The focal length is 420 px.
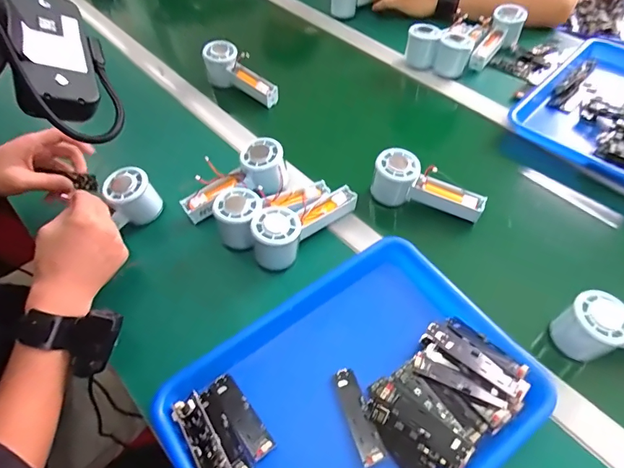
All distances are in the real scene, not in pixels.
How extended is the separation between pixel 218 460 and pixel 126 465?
0.63 m

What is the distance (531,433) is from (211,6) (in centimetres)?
162.2

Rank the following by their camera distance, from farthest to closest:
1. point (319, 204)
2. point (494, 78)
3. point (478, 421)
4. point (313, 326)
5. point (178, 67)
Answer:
point (178, 67) > point (494, 78) > point (319, 204) > point (313, 326) > point (478, 421)

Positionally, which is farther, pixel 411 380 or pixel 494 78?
pixel 494 78

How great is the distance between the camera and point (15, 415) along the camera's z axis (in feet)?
1.40

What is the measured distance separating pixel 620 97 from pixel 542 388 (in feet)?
1.84

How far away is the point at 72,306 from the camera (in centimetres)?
45.9

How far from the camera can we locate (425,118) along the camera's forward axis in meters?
1.17

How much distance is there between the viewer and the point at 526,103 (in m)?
0.68

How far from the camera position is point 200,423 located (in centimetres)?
41.4

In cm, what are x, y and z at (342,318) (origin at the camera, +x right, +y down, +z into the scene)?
(3.6, 9.8, 48.5)

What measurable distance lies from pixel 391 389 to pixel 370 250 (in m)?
0.16

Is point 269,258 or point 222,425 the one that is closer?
point 222,425

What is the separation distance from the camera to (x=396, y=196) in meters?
0.58

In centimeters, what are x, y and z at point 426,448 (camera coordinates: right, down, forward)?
(10.5, 19.6, 37.7)

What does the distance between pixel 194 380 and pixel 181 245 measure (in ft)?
0.63

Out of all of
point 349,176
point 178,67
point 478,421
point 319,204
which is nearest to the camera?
point 478,421

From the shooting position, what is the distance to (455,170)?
4.079 feet

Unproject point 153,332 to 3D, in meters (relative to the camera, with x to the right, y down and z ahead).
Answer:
(-0.187, 0.116, 0.501)

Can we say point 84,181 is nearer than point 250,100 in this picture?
Yes

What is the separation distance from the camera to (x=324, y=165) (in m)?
1.05

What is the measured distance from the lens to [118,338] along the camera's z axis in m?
0.48

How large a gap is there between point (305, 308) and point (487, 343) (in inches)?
7.88
